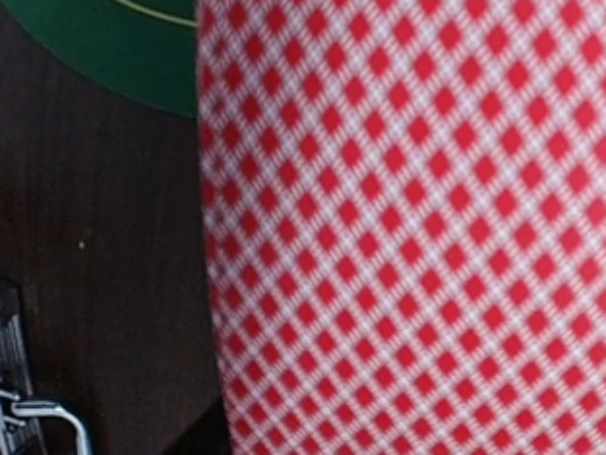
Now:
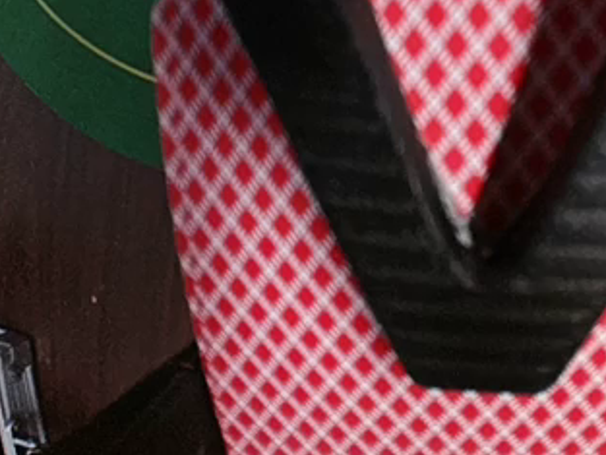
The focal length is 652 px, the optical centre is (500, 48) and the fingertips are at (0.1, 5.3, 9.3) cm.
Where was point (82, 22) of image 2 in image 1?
out of view
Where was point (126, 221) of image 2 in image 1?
[116, 162]
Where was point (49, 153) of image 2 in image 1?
[39, 94]
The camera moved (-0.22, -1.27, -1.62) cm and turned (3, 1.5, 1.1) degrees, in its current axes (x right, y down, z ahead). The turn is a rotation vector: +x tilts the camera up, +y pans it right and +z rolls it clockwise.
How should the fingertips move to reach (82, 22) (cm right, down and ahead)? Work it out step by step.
In image 1: out of view, so can't triangulate
Estimated depth: about 25.1 cm
Right of the camera: about -18.8 cm
Down from the camera: about -1.2 cm
Offset = (right, down, depth) - fingertips = (-18.8, -1.2, 25.1) - (0.1, 5.3, 9.3) = (-18.9, -6.5, 15.8) cm
Between the fingers? no
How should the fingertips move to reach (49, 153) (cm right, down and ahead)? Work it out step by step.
In image 1: (39, 94)
Lens distortion: significant, but it mostly cancels in the depth
With the camera's turn undone = (39, 94) rotated by (-3, -1.5, -1.1) degrees = (12, 139)
Parallax in x = 12 - 49 = -37 px
Pixels from centre = 12 - 500 = -488 px
Depth = (focal length * move right - pixels from centre * move ahead) / parallax = (652 * (-0.22) - (-488) * (-1.62)) / (-37) = (-143.44 - 790.56) / (-37) = -934 / (-37) = 25.2 cm
Right of the camera: about -21.1 cm
Down from the camera: about 4.9 cm
Offset = (right, down, depth) - fingertips = (-21.1, 4.9, 25.2) - (0.1, 5.3, 9.3) = (-21.2, -0.4, 15.9) cm
Between the fingers? no
